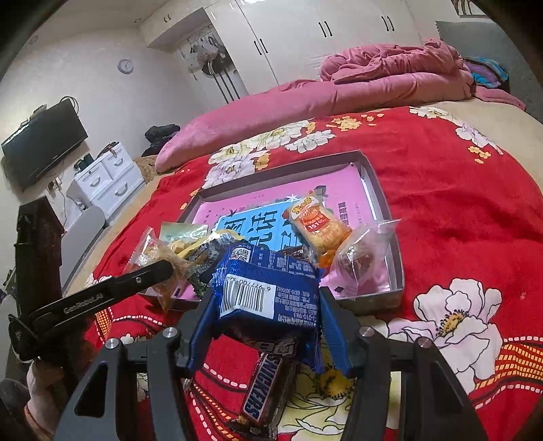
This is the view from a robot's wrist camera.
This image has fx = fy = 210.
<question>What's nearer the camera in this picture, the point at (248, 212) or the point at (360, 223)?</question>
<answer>Of the two, the point at (248, 212) and the point at (360, 223), the one nearest the camera is the point at (360, 223).</answer>
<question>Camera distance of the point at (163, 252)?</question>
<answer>Along the camera's viewing axis, the point at (163, 252) is 0.197 meters out.</answer>
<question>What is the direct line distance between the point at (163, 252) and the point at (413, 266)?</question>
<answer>The estimated distance from the point at (413, 266) to the point at (163, 252) is 0.242 meters.</answer>
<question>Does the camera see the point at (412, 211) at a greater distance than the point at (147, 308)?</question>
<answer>no</answer>
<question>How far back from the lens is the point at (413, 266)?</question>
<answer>Along the camera's viewing axis, the point at (413, 266) is 0.153 meters out.</answer>
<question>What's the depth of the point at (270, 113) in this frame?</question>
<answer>Looking through the camera, the point at (270, 113) is about 0.572 meters away.</answer>
